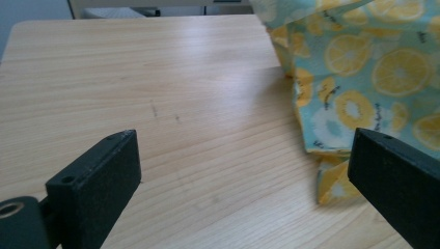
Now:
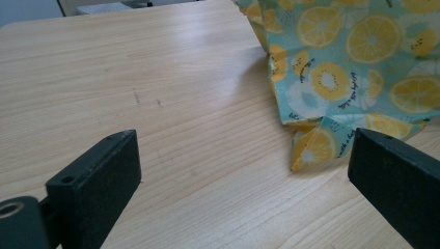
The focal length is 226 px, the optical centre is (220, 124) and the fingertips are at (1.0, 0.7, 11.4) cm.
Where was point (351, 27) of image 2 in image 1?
[379, 58]
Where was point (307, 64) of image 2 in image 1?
[332, 91]
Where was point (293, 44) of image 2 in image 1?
[320, 69]
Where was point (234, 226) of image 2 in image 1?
out of view
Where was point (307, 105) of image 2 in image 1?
[332, 133]
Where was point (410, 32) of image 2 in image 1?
out of view
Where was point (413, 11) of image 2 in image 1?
out of view
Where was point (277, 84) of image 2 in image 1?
[302, 109]
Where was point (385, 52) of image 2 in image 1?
[412, 86]
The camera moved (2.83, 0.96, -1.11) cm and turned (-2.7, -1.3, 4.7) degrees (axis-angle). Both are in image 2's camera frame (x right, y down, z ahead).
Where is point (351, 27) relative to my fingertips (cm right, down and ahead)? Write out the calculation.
Same point in image 1: (379, 58)
Lens distortion: small
Without the rotation = (379, 58) rotated by (2.7, 1.3, -4.7) degrees = (383, 32)
Shift in x = 383 - 351 = 32 px
Pixels from centre = 383 - 220 = 163 px
Depth = (focal length × move right - pixels from centre × move ahead) / shift = (226 × 2.83 - 163 × (-1.11)) / 32 = (639.58 - (-180.93)) / 32 = 820.51 / 32 = 25.6 cm
Right of the camera ≈ 15.0 cm
Down from the camera ≈ -11.2 cm
From the fingertips = (right, down, depth) - fingertips = (15.0, -11.2, 25.6) - (1.0, 0.7, 11.4) = (14.0, -11.9, 14.2) cm
Would the fingertips close on that exact spot? no
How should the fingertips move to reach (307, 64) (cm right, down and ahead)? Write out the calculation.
Same point in image 1: (332, 91)
Lens distortion: small
Without the rotation = (332, 91) rotated by (2.7, 1.3, -4.7) degrees = (336, 70)
Shift in x = 336 - 307 = 29 px
Pixels from centre = 336 - 220 = 116 px
Depth = (focal length × move right - pixels from centre × move ahead) / shift = (226 × 2.83 - 116 × (-1.11)) / 29 = (639.58 - (-128.76)) / 29 = 768.34 / 29 = 26.5 cm
Right of the camera = (x - centre x) × depth / focal length = (307 - 220) × 26.5 / 226 = 10.2 cm
Down from the camera = (y - centre y) × depth / focal length = (64 - 124) × 26.5 / 226 = -7.0 cm
From the fingertips = (right, down, depth) - fingertips = (10.2, -7.0, 26.5) - (1.0, 0.7, 11.4) = (9.2, -7.7, 15.1) cm
Would the fingertips close on that exact spot? no
